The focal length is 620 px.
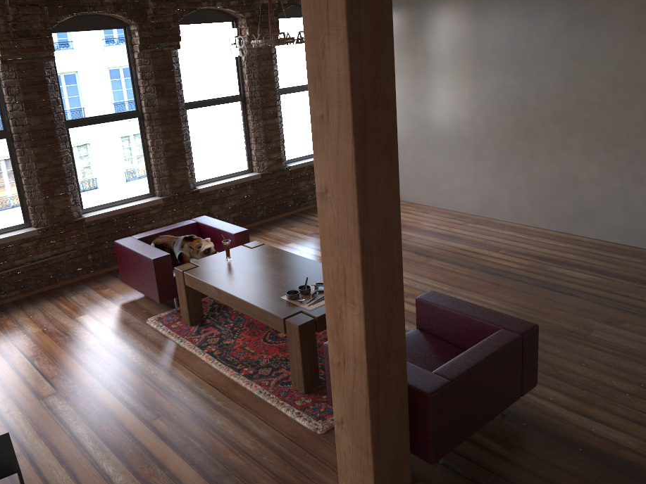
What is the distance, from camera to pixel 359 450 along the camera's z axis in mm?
3366

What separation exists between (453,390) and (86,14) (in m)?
5.55

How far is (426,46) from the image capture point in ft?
26.3

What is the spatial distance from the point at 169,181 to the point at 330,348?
4.76 m

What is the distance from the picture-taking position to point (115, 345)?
5429 mm

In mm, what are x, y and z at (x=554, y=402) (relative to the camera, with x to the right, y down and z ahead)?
(1529, 1058, 4213)

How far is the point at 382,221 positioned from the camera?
2985 mm

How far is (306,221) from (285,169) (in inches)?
31.3

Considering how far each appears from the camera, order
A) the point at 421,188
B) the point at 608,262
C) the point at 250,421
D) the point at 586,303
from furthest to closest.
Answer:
1. the point at 421,188
2. the point at 608,262
3. the point at 586,303
4. the point at 250,421

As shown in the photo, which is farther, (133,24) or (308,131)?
(308,131)

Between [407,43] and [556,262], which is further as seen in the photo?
[407,43]

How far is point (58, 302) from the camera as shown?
6.40m

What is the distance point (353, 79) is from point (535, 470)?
8.04ft

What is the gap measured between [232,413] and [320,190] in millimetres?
2039

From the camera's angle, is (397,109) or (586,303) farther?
(397,109)

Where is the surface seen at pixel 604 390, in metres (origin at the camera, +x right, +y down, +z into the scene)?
(1.90, 1.00, 4.30)

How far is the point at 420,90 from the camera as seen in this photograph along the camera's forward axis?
326 inches

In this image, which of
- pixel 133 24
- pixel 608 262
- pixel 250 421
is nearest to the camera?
pixel 250 421

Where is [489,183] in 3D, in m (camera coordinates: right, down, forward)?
(2.10, -0.74, 7.89)

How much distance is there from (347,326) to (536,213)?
5.05 meters

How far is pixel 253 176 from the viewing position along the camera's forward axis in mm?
8287

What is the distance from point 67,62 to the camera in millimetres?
6595

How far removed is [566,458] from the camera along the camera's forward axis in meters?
3.69
